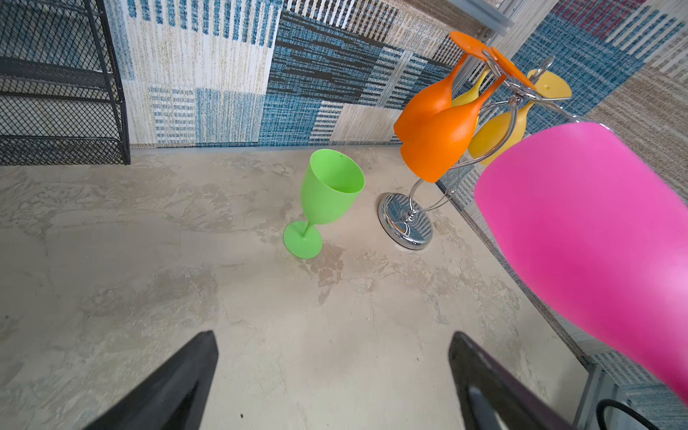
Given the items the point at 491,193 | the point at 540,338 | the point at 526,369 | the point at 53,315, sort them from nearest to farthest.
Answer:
the point at 491,193
the point at 53,315
the point at 526,369
the point at 540,338

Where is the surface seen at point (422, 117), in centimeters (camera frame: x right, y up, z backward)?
(15.9, 15.1, -42.5)

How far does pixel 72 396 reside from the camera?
236 mm

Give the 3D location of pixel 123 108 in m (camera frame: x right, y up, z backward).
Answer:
(-0.309, 0.140, -0.355)

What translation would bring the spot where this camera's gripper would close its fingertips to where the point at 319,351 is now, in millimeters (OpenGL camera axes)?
(-19, -142, -253)

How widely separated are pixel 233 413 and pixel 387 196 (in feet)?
1.586

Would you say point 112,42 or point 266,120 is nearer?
point 112,42

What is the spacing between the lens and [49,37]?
0.938 ft

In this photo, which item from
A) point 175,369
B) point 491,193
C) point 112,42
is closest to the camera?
point 175,369

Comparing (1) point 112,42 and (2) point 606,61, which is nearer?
(1) point 112,42

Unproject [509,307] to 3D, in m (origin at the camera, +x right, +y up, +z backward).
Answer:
(0.421, -0.219, -0.570)

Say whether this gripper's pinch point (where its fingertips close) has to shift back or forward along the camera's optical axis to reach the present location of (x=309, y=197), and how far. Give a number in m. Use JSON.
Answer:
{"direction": "forward", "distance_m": 0.243}

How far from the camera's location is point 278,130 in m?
0.580

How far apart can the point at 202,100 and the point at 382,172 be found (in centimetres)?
46.7

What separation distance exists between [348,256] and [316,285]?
9.2 cm

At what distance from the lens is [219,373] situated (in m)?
0.290

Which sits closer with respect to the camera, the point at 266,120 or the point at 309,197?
the point at 309,197

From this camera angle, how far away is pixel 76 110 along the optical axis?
0.337 meters

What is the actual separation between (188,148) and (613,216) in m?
0.572

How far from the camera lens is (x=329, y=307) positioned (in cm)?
39.3

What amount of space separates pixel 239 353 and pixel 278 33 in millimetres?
479

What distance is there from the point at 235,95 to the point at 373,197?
37.1cm

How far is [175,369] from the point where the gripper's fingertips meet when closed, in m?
0.053

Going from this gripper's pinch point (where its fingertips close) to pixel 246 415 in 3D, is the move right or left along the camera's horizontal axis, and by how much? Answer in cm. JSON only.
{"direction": "left", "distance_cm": 9.9}

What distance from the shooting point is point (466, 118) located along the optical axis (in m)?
0.340

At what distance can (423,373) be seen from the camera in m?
0.391

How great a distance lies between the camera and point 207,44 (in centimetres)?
38.5
